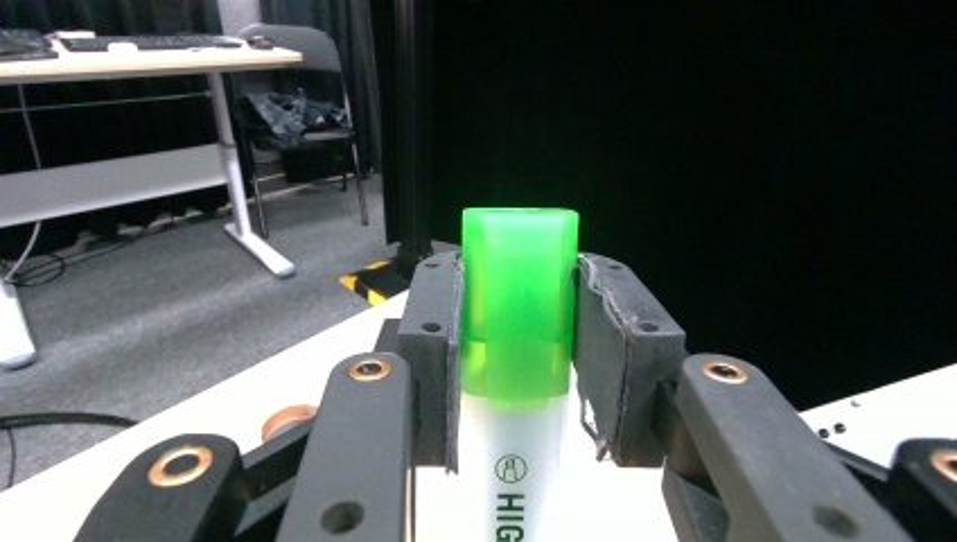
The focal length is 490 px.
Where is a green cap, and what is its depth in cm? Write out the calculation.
Location: (520, 242)
Endpoints: (516, 408), (520, 209)
Apparent size = √((520 - 516)² + (408 - 209)²) = 199 px
Real size ≈ 4.2 cm
Depth = focal length × real size / apparent size = 490 × 4.2 / 199 = 10.3 cm
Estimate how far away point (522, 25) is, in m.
1.149
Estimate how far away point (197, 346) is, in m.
1.437
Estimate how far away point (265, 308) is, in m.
1.634
